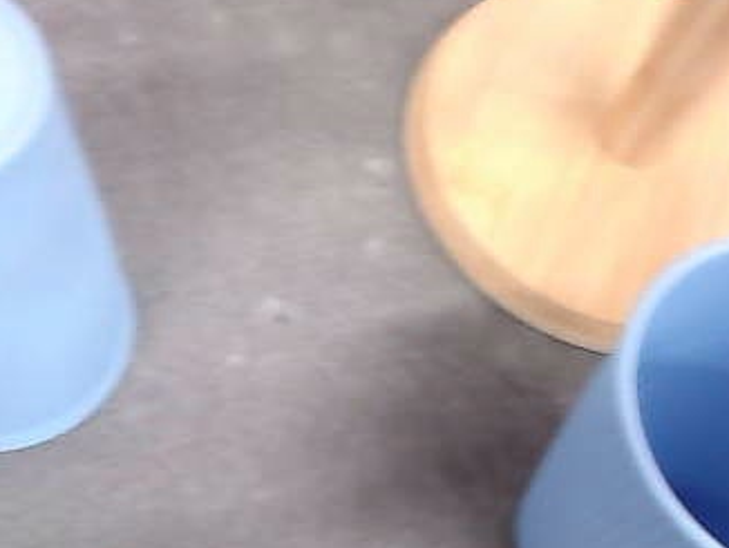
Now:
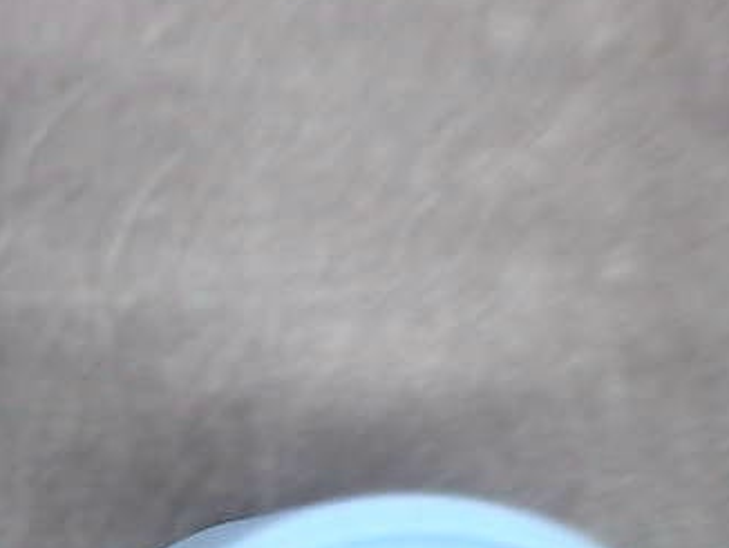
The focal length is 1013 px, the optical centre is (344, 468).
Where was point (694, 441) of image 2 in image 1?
[198, 118]
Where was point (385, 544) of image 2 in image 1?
out of view
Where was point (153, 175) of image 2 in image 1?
out of view
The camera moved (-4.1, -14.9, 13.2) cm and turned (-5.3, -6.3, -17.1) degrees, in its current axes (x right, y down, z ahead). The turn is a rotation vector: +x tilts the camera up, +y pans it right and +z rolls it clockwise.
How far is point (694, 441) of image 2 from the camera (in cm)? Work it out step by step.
Same point in image 1: (198, 118)
Lens distortion: small
Without the rotation = (198, 118) rotated by (5.3, 6.3, 17.1) degrees = (432, 0)
Parallax in y = 0 − 441 = -441 px
Pixels from centre = 0 − 468 = -468 px
Depth = (focal length × move down − pixels from centre × move ahead) ÷ parallax = (1013 × (-14.9) − (-468) × 13.2) ÷ (-441) = (-15093.7 − (-6177.6)) ÷ (-441) = -8916.1 ÷ (-441) = 20.2 cm
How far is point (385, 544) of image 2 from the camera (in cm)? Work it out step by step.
Same point in image 1: out of view, so can't triangulate
Estimated depth ≈ 7.9 cm
